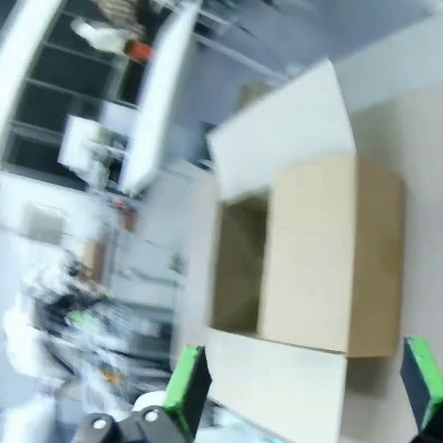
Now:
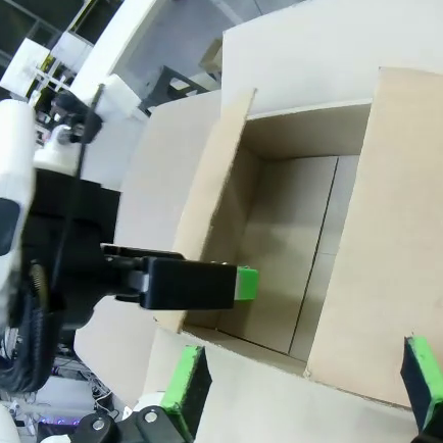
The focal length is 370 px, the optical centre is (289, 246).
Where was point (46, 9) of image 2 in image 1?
[86, 84]
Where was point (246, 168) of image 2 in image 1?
[248, 221]
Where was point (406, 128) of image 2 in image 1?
[289, 197]
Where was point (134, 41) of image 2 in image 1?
[168, 116]
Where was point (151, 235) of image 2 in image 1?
[205, 274]
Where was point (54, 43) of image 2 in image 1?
[102, 115]
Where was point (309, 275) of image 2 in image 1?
hidden
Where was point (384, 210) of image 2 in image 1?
[280, 247]
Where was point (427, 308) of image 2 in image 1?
[303, 294]
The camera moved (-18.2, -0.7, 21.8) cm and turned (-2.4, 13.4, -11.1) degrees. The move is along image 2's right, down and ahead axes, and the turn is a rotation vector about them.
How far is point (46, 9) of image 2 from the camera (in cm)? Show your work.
In image 1: (86, 84)
Lens distortion: too large to triangulate
Depth by eye ≈ 347.2 cm
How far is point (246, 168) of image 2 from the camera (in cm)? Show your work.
In image 1: (248, 221)
Lens distortion: small
With the camera's turn undone = (248, 221) rotated by (2.4, -13.4, 11.1) degrees = (164, 187)
Disparity in x = 164 - 246 = -82 px
Pixels from centre = 164 - 289 = -125 px
Depth = (focal length * move right - pixels from centre * move ahead) / disparity = (370 * (-18.2) - (-125) * 21.8) / (-82) = (-6734 - (-2725)) / (-82) = -4009 / (-82) = 48.9 cm
